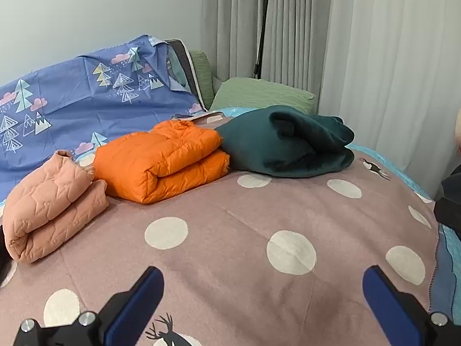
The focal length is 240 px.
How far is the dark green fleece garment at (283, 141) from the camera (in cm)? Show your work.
True size: about 13.3 cm
Endpoints: (283, 177), (285, 105)
Apparent size = sqrt((285 - 283)^2 + (177 - 105)^2) = 72 px
Depth = focal length * true size / apparent size = 240 * 13.3 / 72 = 44.3 cm
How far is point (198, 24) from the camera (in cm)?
125.4
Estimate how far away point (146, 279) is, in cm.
9.4
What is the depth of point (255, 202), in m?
0.408
